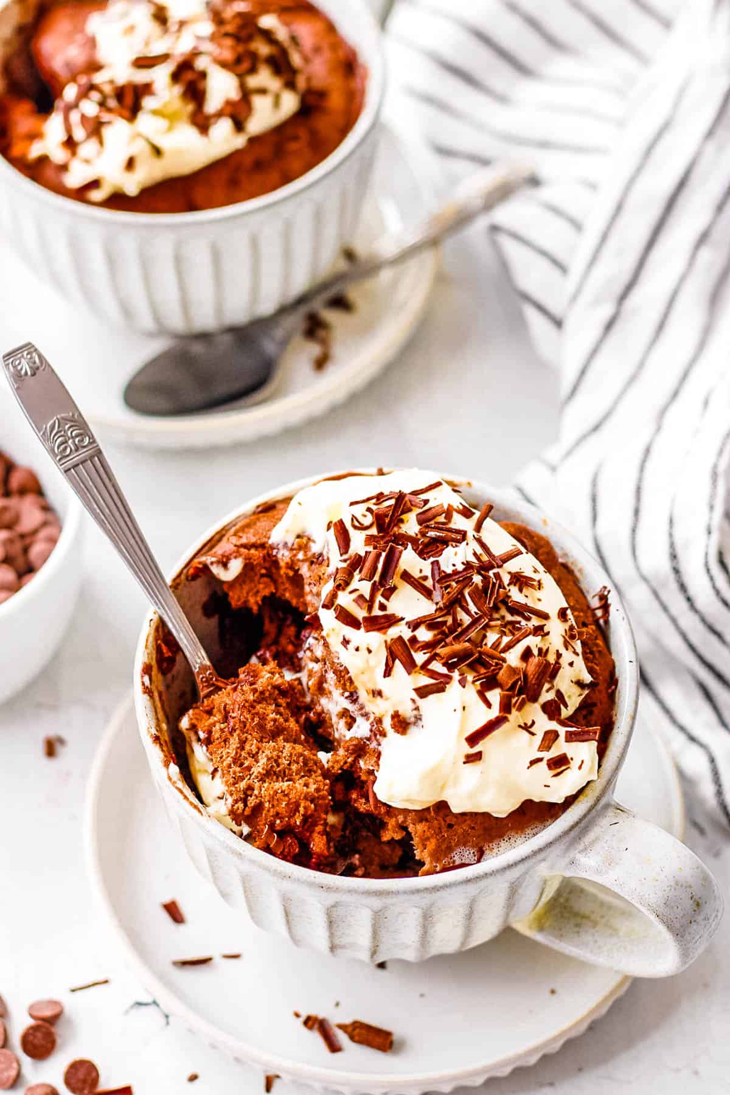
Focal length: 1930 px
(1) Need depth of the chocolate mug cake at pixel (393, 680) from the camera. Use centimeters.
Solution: Roughly 38.5 centimeters from the viewpoint.
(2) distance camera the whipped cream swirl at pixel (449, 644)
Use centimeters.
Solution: 38.5 centimeters.
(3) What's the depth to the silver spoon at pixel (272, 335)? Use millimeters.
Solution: Maybe 543 millimeters.
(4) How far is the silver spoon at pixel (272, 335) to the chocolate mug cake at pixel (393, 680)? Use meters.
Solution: 0.183 meters or so.
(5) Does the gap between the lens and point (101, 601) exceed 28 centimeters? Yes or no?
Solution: yes
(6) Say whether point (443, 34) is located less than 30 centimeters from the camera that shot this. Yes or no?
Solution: no
